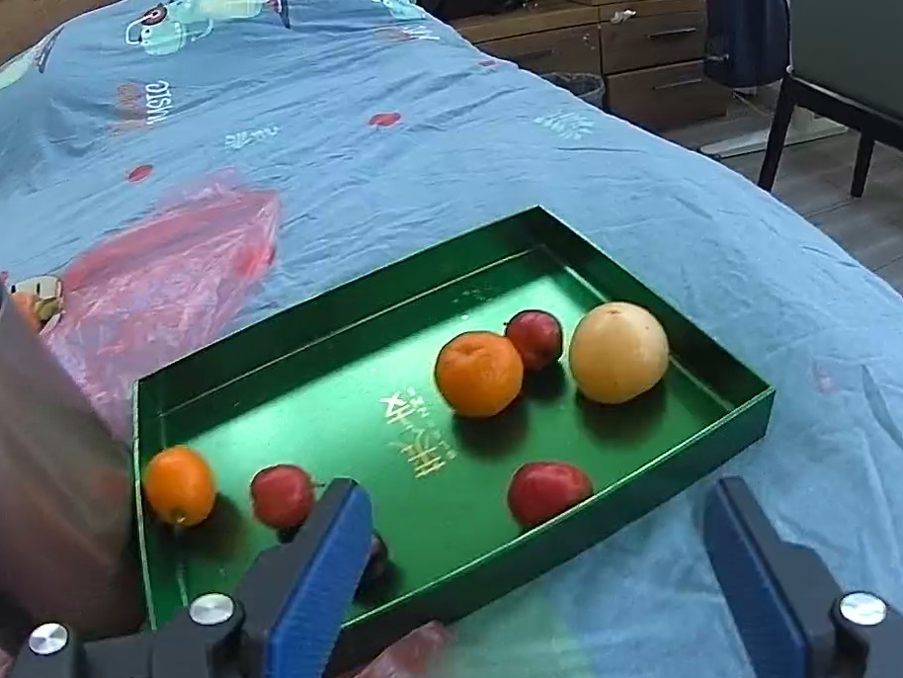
> Does the pale yellow round fruit at (616, 358) measure wider than 4 inches?
No.
> in the frame, does the pale yellow round fruit at (616, 358) sit left or right of the shallow green metal tray at (326, 384)?
Right.
